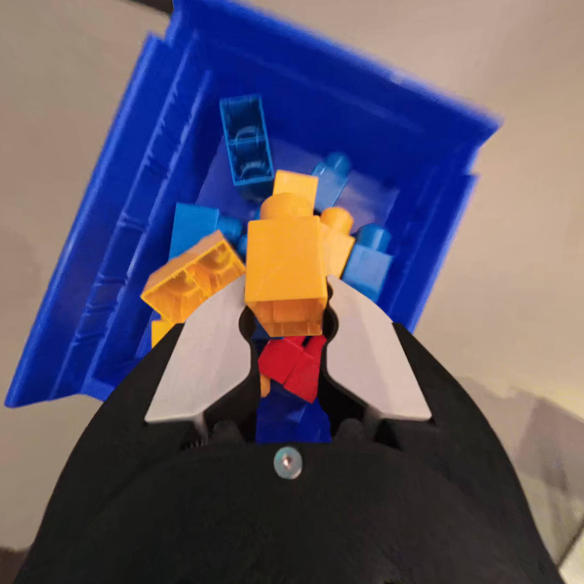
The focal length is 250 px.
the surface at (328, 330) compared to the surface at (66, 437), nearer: The surface at (328, 330)
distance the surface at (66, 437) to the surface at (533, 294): 51.1 cm
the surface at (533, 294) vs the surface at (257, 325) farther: The surface at (533, 294)
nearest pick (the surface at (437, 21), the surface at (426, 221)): The surface at (426, 221)
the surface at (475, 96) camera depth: 24.7 cm
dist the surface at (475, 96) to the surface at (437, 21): 8.2 cm
